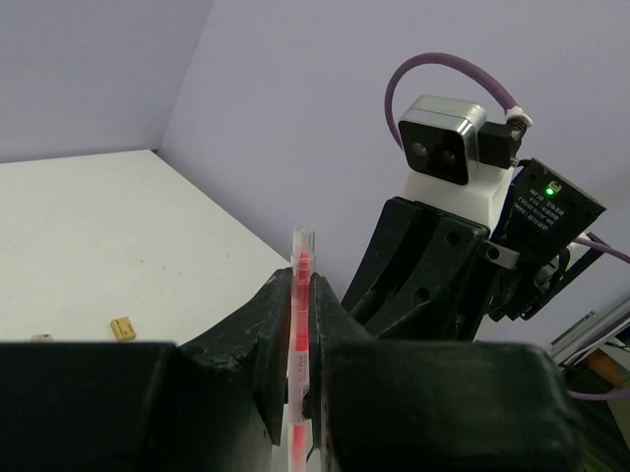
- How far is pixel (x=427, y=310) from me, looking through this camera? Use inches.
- 7.9 inches
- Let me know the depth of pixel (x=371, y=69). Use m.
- 0.735 metres
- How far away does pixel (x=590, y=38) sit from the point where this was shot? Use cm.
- 58.9 centimetres
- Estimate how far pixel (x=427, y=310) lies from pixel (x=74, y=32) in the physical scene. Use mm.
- 718 millimetres
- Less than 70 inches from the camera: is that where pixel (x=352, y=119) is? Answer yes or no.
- yes
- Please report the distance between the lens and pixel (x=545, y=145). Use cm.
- 65.4 centimetres
